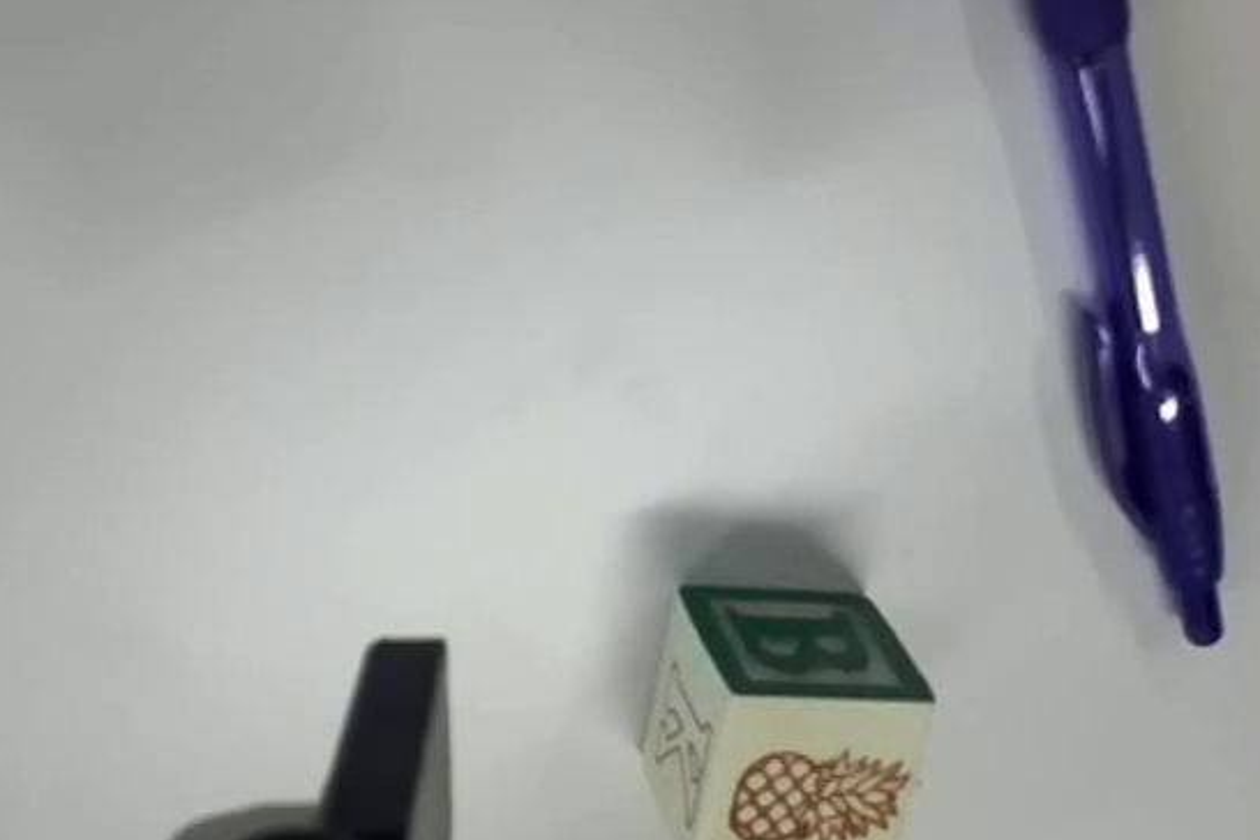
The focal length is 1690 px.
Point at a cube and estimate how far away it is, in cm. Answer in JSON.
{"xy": [792, 695], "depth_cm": 22.0}
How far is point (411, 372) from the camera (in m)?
0.223
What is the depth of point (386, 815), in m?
0.126
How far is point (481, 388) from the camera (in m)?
0.226
